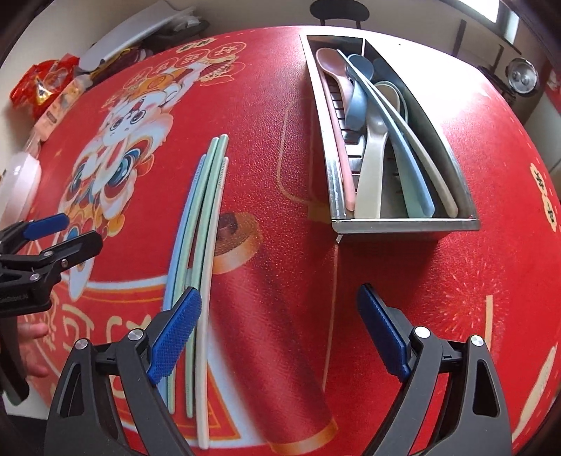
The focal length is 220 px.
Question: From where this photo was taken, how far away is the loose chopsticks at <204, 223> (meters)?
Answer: 0.145 meters

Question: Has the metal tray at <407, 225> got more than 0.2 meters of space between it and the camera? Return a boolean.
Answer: false

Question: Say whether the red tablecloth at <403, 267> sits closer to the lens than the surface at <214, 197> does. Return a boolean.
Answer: true

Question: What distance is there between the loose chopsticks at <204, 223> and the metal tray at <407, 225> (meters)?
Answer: 0.125 meters

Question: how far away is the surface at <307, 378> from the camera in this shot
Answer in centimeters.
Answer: 10.7 centimeters

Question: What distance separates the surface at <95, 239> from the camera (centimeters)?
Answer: 11.6 centimeters

